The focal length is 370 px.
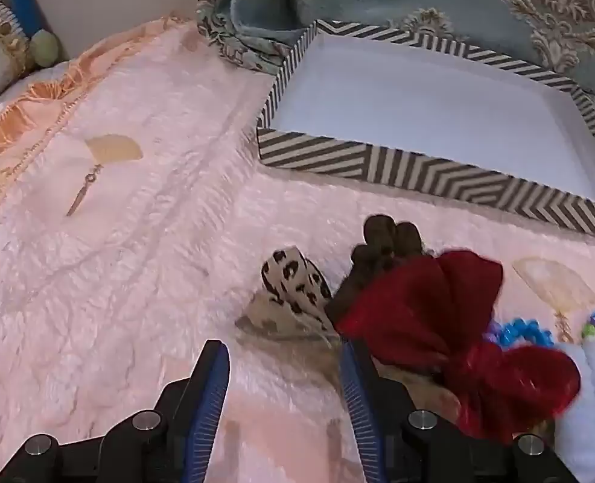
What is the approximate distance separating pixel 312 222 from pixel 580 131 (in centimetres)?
33.3

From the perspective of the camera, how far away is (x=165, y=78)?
1.209 ft

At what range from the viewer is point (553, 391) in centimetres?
11.1

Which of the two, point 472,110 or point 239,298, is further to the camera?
point 472,110

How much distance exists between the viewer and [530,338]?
0.586 feet

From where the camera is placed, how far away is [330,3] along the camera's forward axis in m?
0.376

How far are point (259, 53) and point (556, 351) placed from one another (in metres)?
0.405

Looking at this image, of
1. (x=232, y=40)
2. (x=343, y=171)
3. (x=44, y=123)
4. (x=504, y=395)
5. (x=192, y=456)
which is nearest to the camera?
(x=192, y=456)

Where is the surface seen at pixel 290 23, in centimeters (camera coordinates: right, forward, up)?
(-0.7, 40.5, 27.2)

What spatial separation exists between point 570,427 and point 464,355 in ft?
0.251

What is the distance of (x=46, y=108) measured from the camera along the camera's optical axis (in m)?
0.333

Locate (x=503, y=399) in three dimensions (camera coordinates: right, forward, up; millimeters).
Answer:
(81, 119, -61)

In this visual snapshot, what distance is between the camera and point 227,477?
0.140m

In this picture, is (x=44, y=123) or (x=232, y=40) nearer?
(x=44, y=123)

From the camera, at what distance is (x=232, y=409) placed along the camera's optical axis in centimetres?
16.0

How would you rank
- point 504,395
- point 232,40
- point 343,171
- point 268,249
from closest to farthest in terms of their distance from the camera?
point 504,395, point 268,249, point 343,171, point 232,40

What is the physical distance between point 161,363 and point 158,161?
6.96 inches

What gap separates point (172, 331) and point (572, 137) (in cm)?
42.0

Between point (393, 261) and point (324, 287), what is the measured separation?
4.2cm

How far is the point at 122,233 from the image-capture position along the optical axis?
0.767ft

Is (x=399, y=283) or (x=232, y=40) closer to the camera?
(x=399, y=283)

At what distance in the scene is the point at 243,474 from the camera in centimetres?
14.1

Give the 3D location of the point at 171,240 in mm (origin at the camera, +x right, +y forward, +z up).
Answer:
(-78, 222, 1)
